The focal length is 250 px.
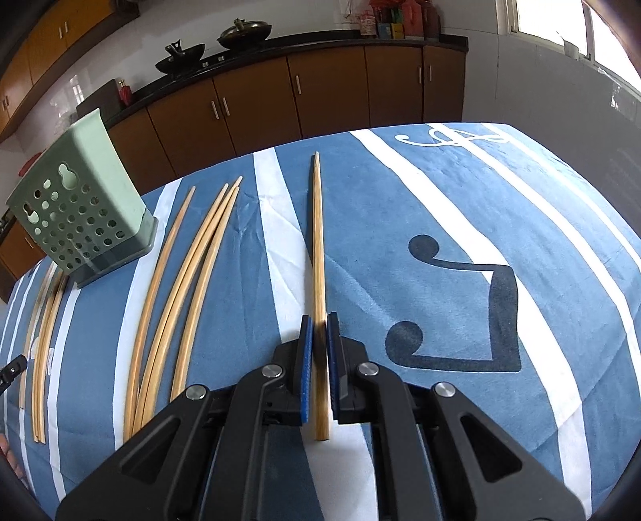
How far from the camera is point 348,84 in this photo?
3.500ft

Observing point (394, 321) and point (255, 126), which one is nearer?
point (394, 321)

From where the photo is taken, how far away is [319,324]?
12.7 centimetres

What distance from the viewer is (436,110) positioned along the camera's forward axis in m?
1.26

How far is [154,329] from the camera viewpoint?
0.455ft

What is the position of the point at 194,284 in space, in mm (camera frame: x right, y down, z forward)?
(-89, 17, 159)

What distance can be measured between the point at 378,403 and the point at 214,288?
0.431ft

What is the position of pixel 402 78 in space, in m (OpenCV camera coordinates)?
(0.473, -1.038, 1.077)

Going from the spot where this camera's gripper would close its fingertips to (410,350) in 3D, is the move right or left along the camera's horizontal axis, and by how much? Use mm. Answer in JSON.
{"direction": "right", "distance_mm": 45}

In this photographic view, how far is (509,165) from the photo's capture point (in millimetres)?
224

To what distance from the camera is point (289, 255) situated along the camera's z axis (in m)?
0.17

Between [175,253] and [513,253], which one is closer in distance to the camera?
[513,253]

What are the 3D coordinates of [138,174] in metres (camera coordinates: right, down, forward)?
(-1.031, -0.489, 1.062)

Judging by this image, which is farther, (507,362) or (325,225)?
(325,225)

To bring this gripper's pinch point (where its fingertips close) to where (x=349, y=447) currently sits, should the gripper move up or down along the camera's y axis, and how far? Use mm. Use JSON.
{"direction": "down", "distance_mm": 47}

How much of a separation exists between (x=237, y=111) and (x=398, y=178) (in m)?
1.17

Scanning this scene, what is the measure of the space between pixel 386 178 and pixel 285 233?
11.0 cm

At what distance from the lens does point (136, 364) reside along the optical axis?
117mm

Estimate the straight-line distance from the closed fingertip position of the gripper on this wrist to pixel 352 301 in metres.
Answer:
0.02

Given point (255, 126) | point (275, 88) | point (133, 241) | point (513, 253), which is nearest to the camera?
point (513, 253)

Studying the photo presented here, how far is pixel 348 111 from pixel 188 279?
4.422 feet

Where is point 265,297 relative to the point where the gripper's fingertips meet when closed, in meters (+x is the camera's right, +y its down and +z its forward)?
(-0.035, -0.014, 0.018)

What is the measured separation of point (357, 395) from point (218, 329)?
9.9cm

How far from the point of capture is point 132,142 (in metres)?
0.92

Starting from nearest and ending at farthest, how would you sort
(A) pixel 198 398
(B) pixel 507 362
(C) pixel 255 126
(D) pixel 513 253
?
(A) pixel 198 398 < (B) pixel 507 362 < (D) pixel 513 253 < (C) pixel 255 126

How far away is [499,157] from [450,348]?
0.901 ft

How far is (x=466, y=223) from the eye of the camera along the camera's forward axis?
0.547 feet
